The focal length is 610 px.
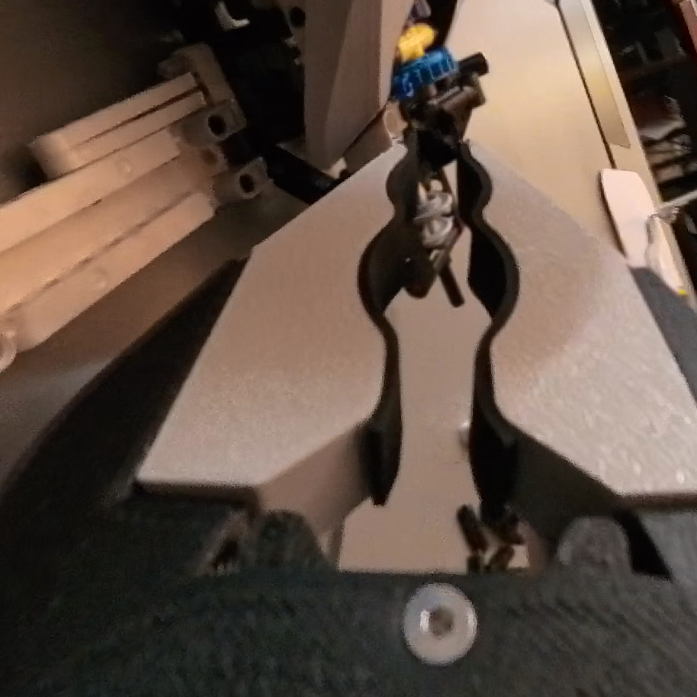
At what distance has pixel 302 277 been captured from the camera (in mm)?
93

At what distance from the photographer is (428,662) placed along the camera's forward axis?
0.055 metres

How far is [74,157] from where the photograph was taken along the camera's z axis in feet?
0.424

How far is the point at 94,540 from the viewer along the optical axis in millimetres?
70

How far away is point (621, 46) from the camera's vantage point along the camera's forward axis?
179.7cm

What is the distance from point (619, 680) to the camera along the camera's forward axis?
5.2 centimetres

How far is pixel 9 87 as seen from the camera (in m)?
0.131
